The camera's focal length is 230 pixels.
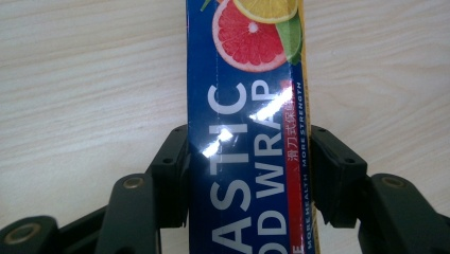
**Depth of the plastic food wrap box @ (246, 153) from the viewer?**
3.1 inches

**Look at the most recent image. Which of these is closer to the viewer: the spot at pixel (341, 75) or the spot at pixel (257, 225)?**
The spot at pixel (257, 225)

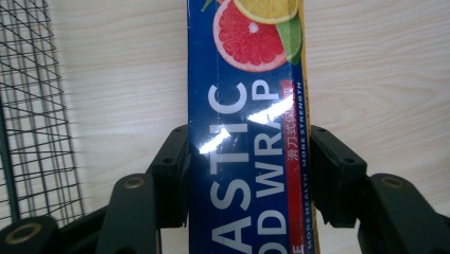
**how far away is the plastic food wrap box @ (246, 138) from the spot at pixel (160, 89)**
5.9 inches

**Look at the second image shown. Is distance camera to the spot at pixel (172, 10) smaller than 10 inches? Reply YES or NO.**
YES

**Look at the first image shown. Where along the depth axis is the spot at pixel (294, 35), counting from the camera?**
3.4 inches

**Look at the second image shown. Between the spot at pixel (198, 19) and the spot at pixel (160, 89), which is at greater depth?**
The spot at pixel (160, 89)

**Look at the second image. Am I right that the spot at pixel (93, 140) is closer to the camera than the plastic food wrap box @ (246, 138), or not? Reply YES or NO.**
NO

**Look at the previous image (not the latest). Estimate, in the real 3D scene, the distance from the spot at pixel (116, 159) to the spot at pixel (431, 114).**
8.5 inches

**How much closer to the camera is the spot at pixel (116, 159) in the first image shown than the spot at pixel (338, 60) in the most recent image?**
4.4 inches

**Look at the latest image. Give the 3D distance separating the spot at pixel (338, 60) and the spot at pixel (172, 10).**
7.0 inches

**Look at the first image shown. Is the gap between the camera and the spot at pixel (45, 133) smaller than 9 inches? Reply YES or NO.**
YES

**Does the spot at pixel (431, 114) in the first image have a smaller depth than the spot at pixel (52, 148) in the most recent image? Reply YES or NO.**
YES

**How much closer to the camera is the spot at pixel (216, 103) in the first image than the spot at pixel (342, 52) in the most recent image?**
6.4 inches

